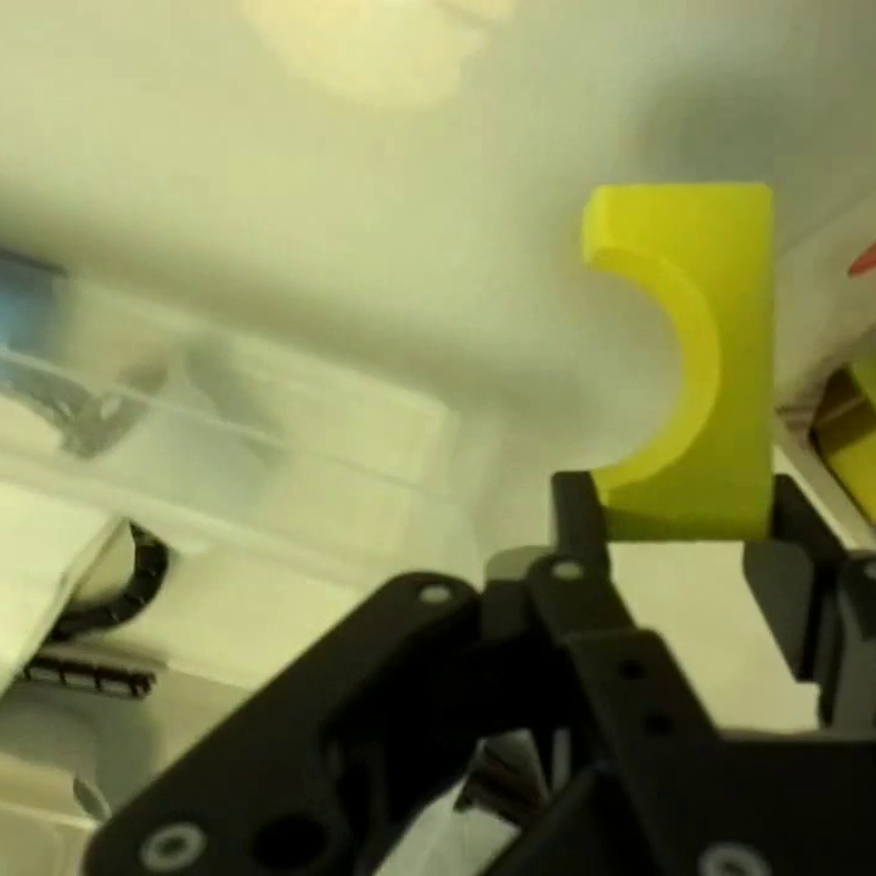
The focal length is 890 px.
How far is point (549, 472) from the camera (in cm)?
30.5
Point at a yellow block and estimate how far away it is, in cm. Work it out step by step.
Location: (737, 365)
Edge pixels: (676, 184), (682, 541)
Span in the image = sqrt((682 - 676)**2 + (541 - 184)**2) = 357 px
Physical span ~ 6.2 cm
Depth = focal length * physical span / span in the image = 890 * 6.2 / 357 = 15.5 cm
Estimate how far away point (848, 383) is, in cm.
24.0
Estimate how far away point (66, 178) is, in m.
0.26
